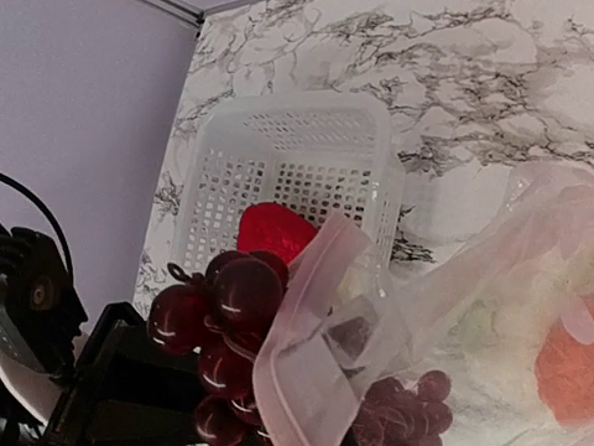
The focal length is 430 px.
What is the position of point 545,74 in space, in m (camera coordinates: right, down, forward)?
(0.223, -0.131, 0.323)

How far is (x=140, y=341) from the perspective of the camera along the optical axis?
0.18 m

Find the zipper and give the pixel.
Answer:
[275,376]

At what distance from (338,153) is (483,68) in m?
0.18

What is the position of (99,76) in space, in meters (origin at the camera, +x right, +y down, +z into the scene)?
(-0.370, -0.270, 0.708)

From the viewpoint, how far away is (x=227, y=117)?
0.47 meters

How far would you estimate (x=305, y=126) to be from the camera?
1.389ft

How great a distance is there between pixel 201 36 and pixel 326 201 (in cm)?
46.6

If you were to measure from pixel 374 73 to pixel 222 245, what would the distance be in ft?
0.89

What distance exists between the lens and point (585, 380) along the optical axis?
0.22 metres

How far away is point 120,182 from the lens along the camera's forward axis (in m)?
0.79

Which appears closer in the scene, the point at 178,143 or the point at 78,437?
the point at 78,437

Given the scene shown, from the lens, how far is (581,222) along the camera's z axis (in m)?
0.26

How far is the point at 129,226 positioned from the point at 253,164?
0.41 meters

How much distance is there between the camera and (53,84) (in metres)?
0.65

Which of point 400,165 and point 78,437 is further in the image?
point 400,165

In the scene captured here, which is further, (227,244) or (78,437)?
(227,244)

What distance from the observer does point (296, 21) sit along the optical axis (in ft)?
1.84
